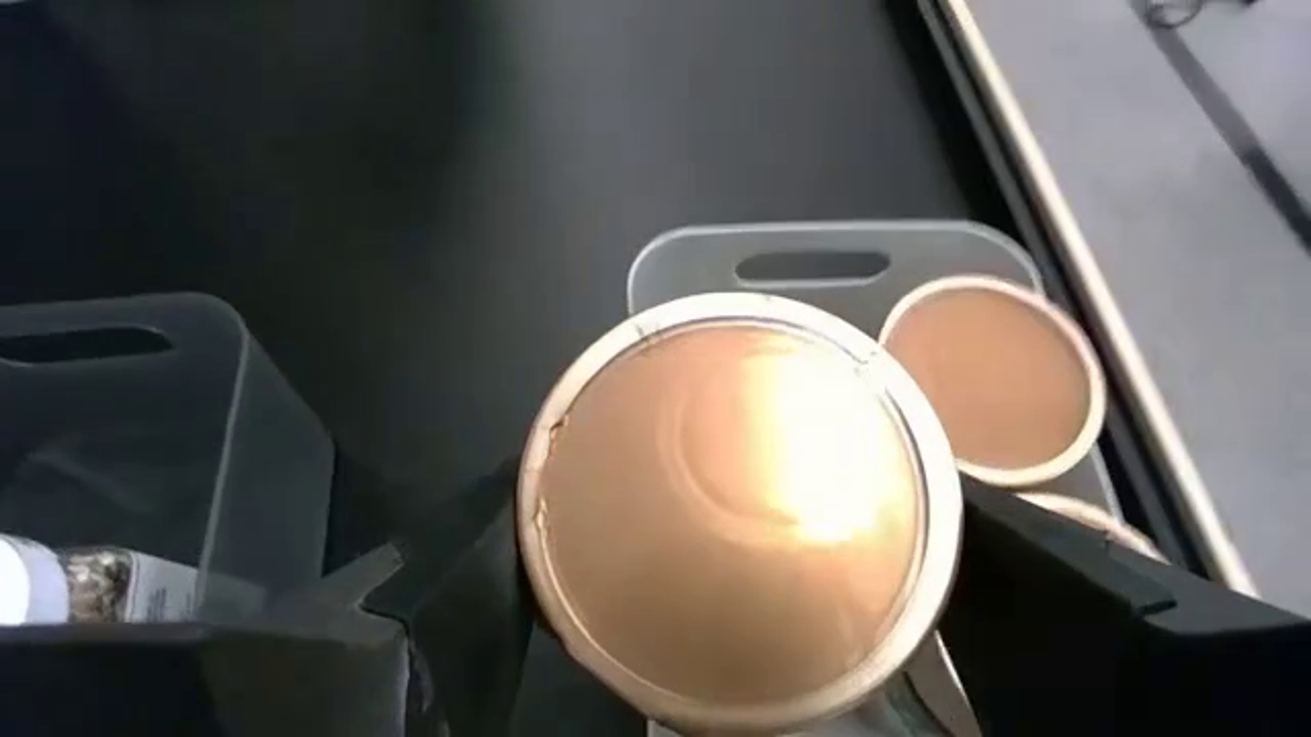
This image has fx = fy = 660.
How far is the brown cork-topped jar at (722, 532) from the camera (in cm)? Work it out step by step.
Physical span ~ 5.9 cm
Edges: (599, 677), (881, 347)
Span in the image = sqrt((881 - 599)**2 + (677 - 347)**2) = 434 px
Depth = focal length * physical span / span in the image = 660 * 5.9 / 434 = 9.0 cm
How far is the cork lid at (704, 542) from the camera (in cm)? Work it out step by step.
Physical span ~ 5.9 cm
Edges: (572, 656), (903, 372)
Span in the image = sqrt((903 - 572)**2 + (656 - 372)**2) = 436 px
Depth = focal length * physical span / span in the image = 660 * 5.9 / 436 = 8.9 cm
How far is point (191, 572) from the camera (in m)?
0.195
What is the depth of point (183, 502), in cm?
26.2
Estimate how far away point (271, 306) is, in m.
0.304
